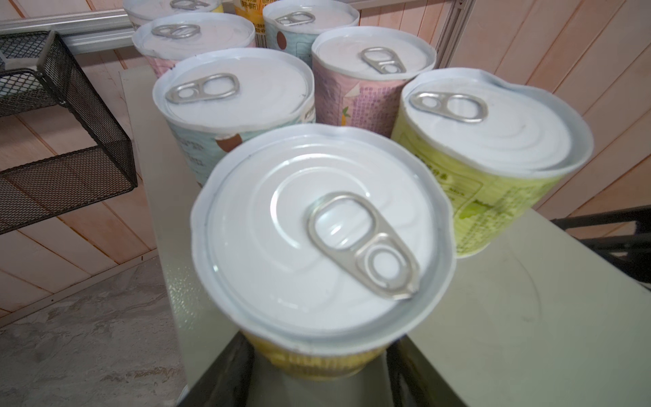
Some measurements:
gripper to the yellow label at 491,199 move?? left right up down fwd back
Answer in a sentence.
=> The TCP reaches the yellow label at 491,199 after a tool-frame translation of 7.2cm right, 5.0cm up and 2.3cm forward.
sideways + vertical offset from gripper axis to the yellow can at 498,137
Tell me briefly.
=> The gripper should go 7.6cm right and 7.0cm up.
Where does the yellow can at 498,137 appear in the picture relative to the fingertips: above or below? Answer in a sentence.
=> In the picture, the yellow can at 498,137 is above the fingertips.
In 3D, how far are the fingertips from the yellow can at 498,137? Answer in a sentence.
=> The gap between the jaw tips and the yellow can at 498,137 is about 10.9cm.
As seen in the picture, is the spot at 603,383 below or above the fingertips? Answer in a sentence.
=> The spot at 603,383 appears below the fingertips in the picture.
